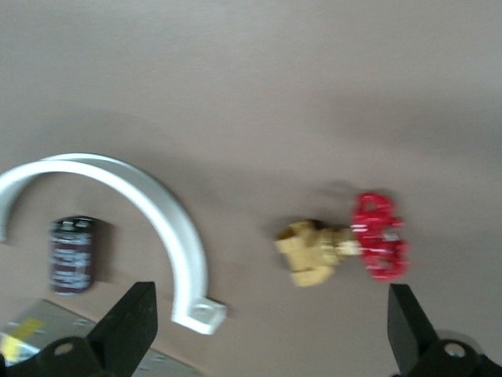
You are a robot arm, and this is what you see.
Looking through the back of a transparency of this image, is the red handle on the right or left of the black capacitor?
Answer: left
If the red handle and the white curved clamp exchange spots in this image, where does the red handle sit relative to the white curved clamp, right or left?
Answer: left
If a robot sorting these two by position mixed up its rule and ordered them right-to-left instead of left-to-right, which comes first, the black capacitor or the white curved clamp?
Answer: the white curved clamp
